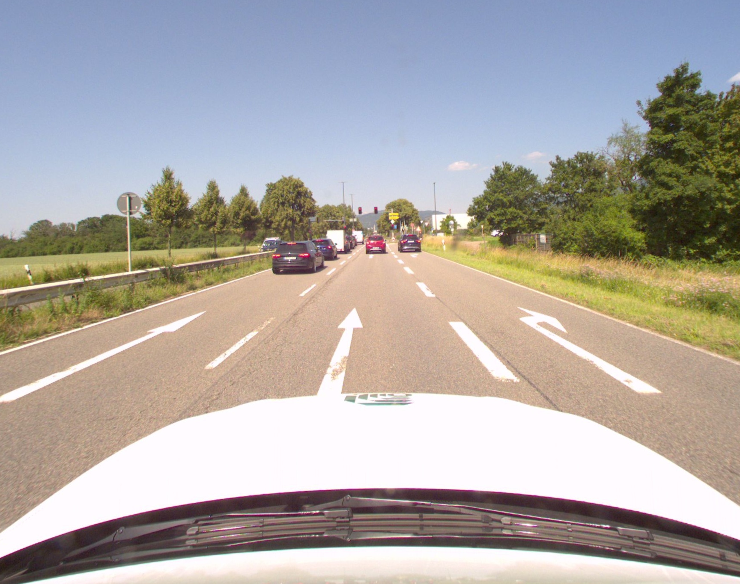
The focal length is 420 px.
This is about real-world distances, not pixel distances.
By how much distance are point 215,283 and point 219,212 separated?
41.9 m

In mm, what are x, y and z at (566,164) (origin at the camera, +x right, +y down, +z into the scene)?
(21189, -13601, 43304)

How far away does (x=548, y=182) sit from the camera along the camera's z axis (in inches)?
1706

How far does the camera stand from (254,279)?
15854mm

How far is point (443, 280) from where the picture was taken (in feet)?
45.8

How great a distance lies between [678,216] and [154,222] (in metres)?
41.5

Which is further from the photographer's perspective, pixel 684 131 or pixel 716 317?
pixel 684 131

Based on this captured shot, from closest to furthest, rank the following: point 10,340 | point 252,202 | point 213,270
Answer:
point 10,340
point 213,270
point 252,202

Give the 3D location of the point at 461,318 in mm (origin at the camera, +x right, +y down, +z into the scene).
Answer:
(1671, 455, 7709)

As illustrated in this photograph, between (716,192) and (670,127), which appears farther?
(670,127)

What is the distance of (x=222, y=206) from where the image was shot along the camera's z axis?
172 ft

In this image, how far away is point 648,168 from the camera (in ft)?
72.9

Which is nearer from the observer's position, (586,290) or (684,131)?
(586,290)

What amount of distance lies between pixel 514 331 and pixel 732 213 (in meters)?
22.6

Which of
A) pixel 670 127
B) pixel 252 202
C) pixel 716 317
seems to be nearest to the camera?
pixel 716 317

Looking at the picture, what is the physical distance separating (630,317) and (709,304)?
2.28 metres

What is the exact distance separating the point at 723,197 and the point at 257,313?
24.4 meters

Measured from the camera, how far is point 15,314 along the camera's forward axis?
7581 millimetres

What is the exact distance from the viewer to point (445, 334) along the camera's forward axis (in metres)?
6.54

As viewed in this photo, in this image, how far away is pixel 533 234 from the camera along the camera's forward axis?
125ft

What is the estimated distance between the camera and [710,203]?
67.4ft

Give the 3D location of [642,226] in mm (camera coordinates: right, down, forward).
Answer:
(15130, -3647, 22729)

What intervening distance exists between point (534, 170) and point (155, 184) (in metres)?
38.9
